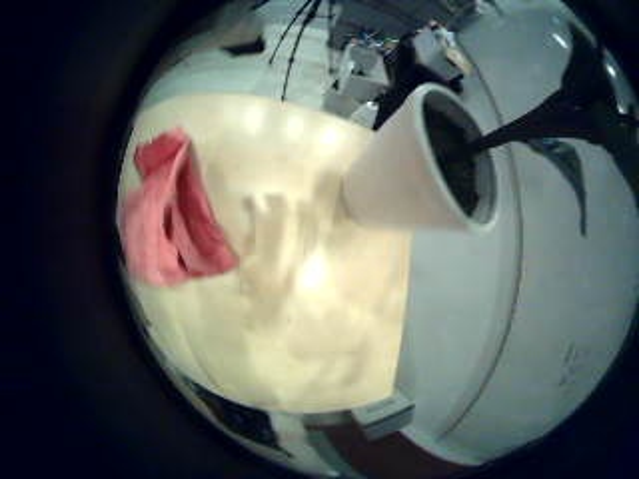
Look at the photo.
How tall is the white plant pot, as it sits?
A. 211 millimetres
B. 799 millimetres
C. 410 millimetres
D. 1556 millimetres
A

